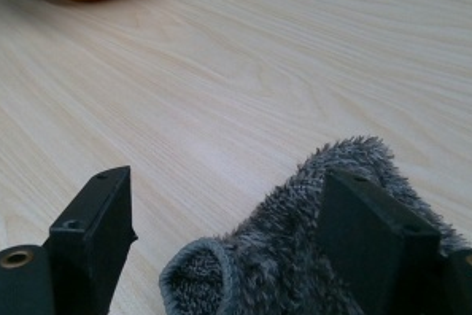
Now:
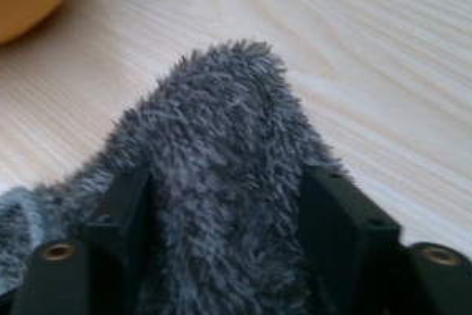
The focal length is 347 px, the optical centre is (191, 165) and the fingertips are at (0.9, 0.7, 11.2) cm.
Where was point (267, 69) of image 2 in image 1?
[382, 156]
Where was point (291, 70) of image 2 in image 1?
[395, 157]
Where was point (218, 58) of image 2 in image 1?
[344, 149]
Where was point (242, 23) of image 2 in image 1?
[345, 122]
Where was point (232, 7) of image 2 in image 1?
[335, 110]
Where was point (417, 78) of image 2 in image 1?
out of view
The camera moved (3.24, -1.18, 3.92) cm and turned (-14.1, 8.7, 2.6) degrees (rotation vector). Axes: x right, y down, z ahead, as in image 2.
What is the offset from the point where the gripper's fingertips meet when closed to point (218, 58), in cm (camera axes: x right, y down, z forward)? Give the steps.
In image 1: (344, 149)
Lens distortion: small
With the camera's turn undone = (344, 149) rotated by (14.1, -8.7, -2.6) degrees = (287, 58)
Shift in x = 287 - 218 = 69 px
Pixels from centre = 287 - 191 = 96 px
Depth = (focal length × move right - pixels from centre × move ahead) / shift = (347 × 3.24 - 96 × 3.92) / 69 = (1124.28 - 376.32) / 69 = 747.96 / 69 = 10.8 cm
Right of the camera = (x - centre x) × depth / focal length = (218 - 191) × 10.8 / 347 = 0.8 cm
Down from the camera = (y - centre y) × depth / focal length = (58 - 165) × 10.8 / 347 = -3.3 cm
Offset = (right, down, depth) - fingertips = (0.8, -3.3, 10.8) - (0.9, 0.7, 11.2) = (-0.1, -4.0, -0.4) cm
Between the fingers? no
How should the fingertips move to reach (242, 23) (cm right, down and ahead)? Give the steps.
In image 1: (345, 122)
Lens distortion: small
With the camera's turn undone = (345, 122) rotated by (14.1, -8.7, -2.6) degrees = (289, 30)
Shift in x = 289 - 242 = 47 px
Pixels from centre = 289 - 191 = 98 px
Depth = (focal length × move right - pixels from centre × move ahead) / shift = (347 × 3.24 - 98 × 3.92) / 47 = (1124.28 - 384.16) / 47 = 740.12 / 47 = 15.7 cm
Right of the camera = (x - centre x) × depth / focal length = (242 - 191) × 15.7 / 347 = 2.3 cm
Down from the camera = (y - centre y) × depth / focal length = (23 - 165) × 15.7 / 347 = -6.4 cm
Offset = (right, down, depth) - fingertips = (2.3, -6.4, 15.7) - (0.9, 0.7, 11.2) = (1.4, -7.1, 4.5) cm
Between the fingers? no
